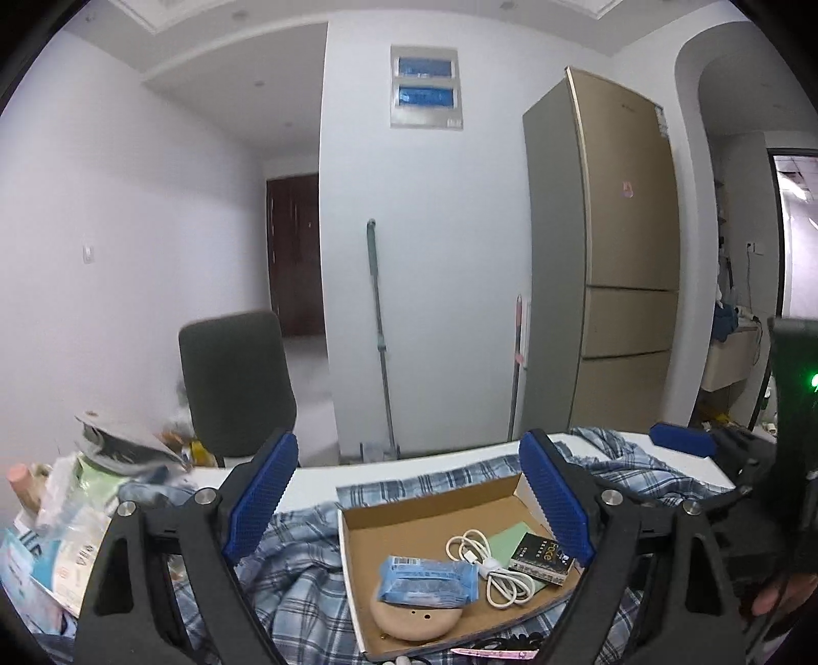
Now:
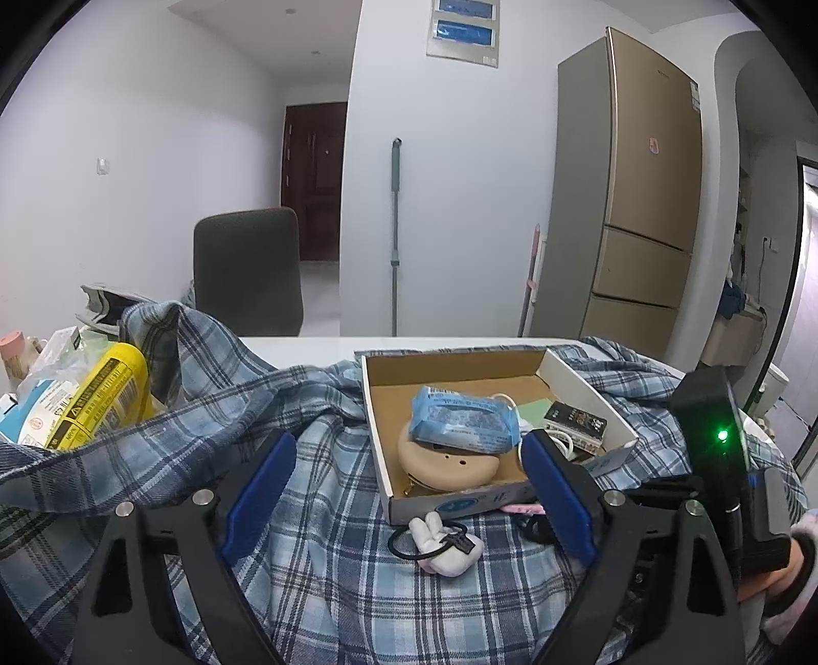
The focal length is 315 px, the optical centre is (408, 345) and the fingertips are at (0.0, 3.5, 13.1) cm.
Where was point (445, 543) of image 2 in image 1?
out of view
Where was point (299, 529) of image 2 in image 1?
[297, 661]
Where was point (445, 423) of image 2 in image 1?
[407, 592]
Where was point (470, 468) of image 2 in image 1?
[434, 621]
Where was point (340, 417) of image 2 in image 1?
[323, 569]
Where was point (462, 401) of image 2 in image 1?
[422, 572]
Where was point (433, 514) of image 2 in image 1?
[402, 657]
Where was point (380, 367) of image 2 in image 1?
[358, 515]
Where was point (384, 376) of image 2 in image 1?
[364, 521]
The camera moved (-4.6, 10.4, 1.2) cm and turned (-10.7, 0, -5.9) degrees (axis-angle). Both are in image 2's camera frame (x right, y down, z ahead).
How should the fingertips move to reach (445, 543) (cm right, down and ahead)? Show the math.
In image 1: out of view, so can't triangulate
Estimated depth ≈ 16.3 cm
Right of the camera ≈ 2.3 cm
Down from the camera ≈ 12.0 cm
Offset = (right, down, depth) - fingertips = (2.3, 12.0, 16.3) - (0.0, 3.5, 13.1) = (2.3, 8.5, 3.2) cm
Would closing now pinch that exact spot? no
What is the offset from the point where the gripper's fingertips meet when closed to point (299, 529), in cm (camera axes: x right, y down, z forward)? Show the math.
In image 1: (297, 661)
Lens distortion: too large to triangulate
Estimated depth ≈ 18.1 cm
Right of the camera ≈ -7.5 cm
Down from the camera ≈ 12.7 cm
Offset = (right, down, depth) - fingertips = (-7.5, 12.7, 18.1) - (0.0, 3.5, 13.1) = (-7.5, 9.2, 5.0) cm
Would closing now pinch that exact spot? no
